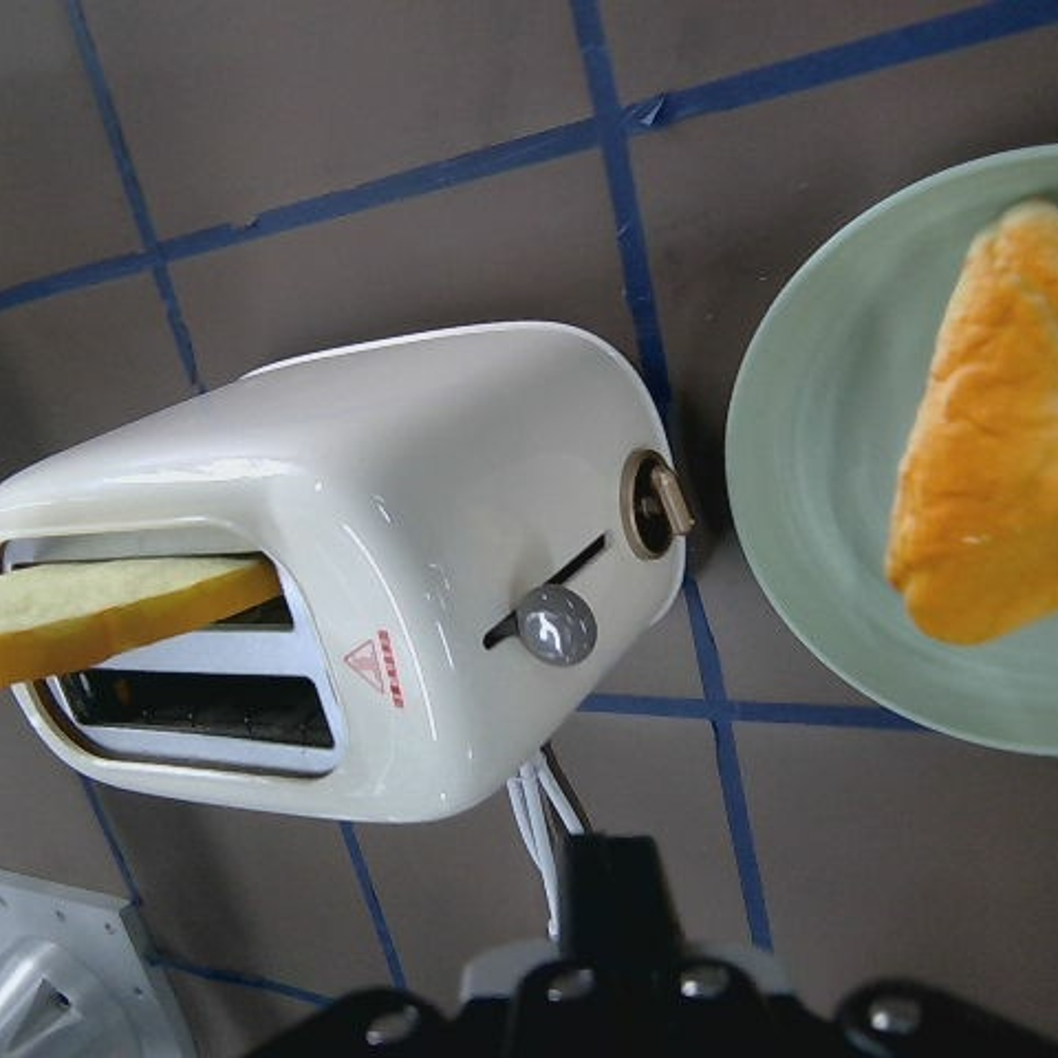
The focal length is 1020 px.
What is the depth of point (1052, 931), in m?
0.456
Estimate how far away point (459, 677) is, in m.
0.312
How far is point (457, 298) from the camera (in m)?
0.436
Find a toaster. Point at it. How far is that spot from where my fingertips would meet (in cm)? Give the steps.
Where the fingertips would meet: pixel (608, 905), depth: about 16.0 cm
Toaster: pixel (461, 501), depth: about 31.9 cm
Forward = object depth - fingertip depth = 31.9 - 16.0 = 15.9 cm
Right of the fingertips: about -3.5 cm
Down from the fingertips: about -6.7 cm
Total distance = sqrt(forward^2 + right^2 + down^2) = sqrt(15.9^2 + (-3.5)^2 + (-6.7)^2) = 17.6 cm
